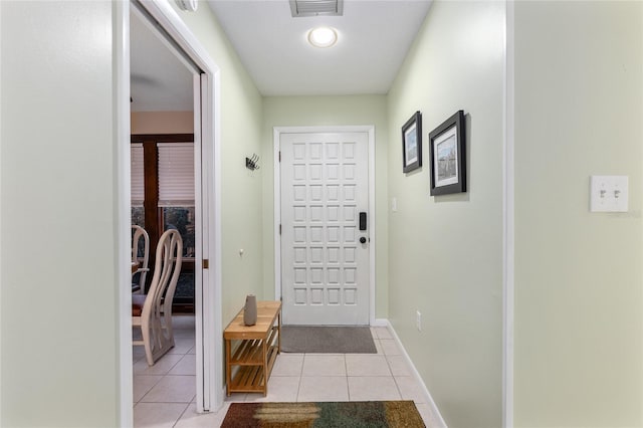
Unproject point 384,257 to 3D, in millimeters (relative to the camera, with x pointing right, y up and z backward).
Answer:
(668, -465, -3502)

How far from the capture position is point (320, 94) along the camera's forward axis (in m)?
3.46

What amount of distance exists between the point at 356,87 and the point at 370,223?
138cm

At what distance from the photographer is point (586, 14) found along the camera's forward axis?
1132 millimetres

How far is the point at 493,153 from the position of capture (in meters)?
1.25

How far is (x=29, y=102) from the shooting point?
0.80 metres

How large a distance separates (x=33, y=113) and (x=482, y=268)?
1.54 meters

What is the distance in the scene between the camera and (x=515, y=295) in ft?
3.81

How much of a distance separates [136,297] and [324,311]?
1809mm

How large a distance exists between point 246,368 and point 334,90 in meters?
2.65

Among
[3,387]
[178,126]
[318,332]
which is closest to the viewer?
[3,387]

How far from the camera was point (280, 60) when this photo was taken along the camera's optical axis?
2.68m

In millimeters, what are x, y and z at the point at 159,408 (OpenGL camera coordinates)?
(-1025, -1228, -2078)

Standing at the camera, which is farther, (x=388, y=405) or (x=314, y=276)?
(x=314, y=276)

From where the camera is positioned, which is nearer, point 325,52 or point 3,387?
point 3,387

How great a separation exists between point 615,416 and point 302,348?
7.26 feet

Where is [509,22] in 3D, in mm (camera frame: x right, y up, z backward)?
(650, 661, -1136)

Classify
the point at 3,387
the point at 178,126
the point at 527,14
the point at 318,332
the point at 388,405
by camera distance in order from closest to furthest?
the point at 3,387 → the point at 527,14 → the point at 388,405 → the point at 318,332 → the point at 178,126

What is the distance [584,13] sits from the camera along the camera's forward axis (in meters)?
1.13

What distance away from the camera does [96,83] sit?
3.30ft

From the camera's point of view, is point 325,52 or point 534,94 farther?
point 325,52

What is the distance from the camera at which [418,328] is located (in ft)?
7.53

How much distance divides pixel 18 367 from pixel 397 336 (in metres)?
2.76
